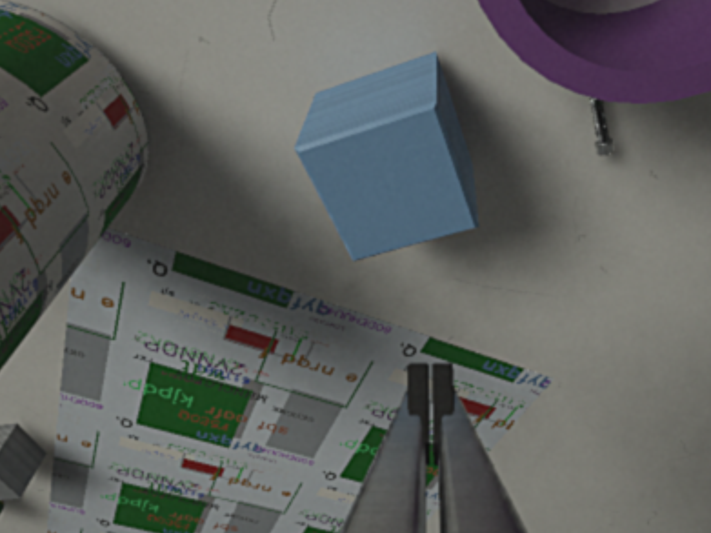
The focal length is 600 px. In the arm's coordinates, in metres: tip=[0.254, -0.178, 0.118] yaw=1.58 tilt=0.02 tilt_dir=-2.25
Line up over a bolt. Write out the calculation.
Bolt: pixel (600, 130)
Spot straight below the gripper: (431, 182)
Offset right in the image ≈ 0.055 m
Offset up in the image ≈ 0.021 m
Image right, in the arm's axes = (cos(yaw), sin(yaw)) = (cos(1.58), sin(1.58)) = (-0.009, 1.000)
Image up, in the arm's axes = (-sin(yaw), cos(yaw)) = (-1.000, -0.009)
Move = offset right * image right + offset up * image up = 0.055 * (-0.009, 1.000) + 0.021 * (-1.000, -0.009) = (-0.021, 0.055) m
Target = tip + move = (0.254, -0.178) + (-0.021, 0.055) = (0.233, -0.123) m
Length of the move = sqrt((-0.021)^2 + 0.055^2) = 0.059 m
Lined up before the move (within 0.02 m)? 0.059 >= 0.02, so no
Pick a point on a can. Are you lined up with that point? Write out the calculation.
Can: pixel (4, 186)
Spot straight below the gripper: (431, 182)
Offset right in the image ≈ -0.096 m
Offset up in the image ≈ 0.041 m
Image right, in the arm's axes = (cos(yaw), sin(yaw)) = (cos(1.58), sin(1.58)) = (-0.009, 1.000)
Image up, in the arm's axes = (-sin(yaw), cos(yaw)) = (-1.000, -0.009)
Move = offset right * image right + offset up * image up = -0.096 * (-0.009, 1.000) + 0.041 * (-1.000, -0.009) = (-0.040, -0.096) m
Target = tip + move = (0.254, -0.178) + (-0.040, -0.096) = (0.214, -0.274) m
Length of the move = sqrt((-0.040)^2 + (-0.096)^2) = 0.104 m
Lined up (within 0.02 m)? 0.104 >= 0.02, so no
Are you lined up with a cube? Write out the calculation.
Cube: pixel (390, 159)
Spot straight below the gripper: (431, 182)
Offset right in the image ≈ -0.011 m
Offset up in the image ≈ 0.031 m
Image right, in the arm's axes = (cos(yaw), sin(yaw)) = (cos(1.58), sin(1.58)) = (-0.009, 1.000)
Image up, in the arm's axes = (-sin(yaw), cos(yaw)) = (-1.000, -0.009)
Move = offset right * image right + offset up * image up = -0.011 * (-0.009, 1.000) + 0.031 * (-1.000, -0.009) = (-0.031, -0.011) m
Target = tip + move = (0.254, -0.178) + (-0.031, -0.011) = (0.223, -0.189) m
Length of the move = sqrt((-0.031)^2 + (-0.011)^2) = 0.033 m
Lined up (within 0.02 m)? 0.033 >= 0.02, so no
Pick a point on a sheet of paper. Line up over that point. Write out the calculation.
Sheet of paper: pixel (231, 421)
Spot straight below the gripper: (431, 182)
Offset right in the image ≈ -0.102 m
Offset up in the image ≈ -0.135 m
Image right, in the arm's axes = (cos(yaw), sin(yaw)) = (cos(1.58), sin(1.58)) = (-0.009, 1.000)
Image up, in the arm's axes = (-sin(yaw), cos(yaw)) = (-1.000, -0.009)
Move = offset right * image right + offset up * image up = -0.102 * (-0.009, 1.000) + (-0.135) * (-1.000, -0.009) = (0.136, -0.101) m
Target = tip + move = (0.254, -0.178) + (0.136, -0.101) = (0.390, -0.279) m
Length of the move = sqrt(0.136^2 + (-0.101)^2) = 0.169 m
Lined up before the move (within 0.02 m)? 0.169 >= 0.02, so no
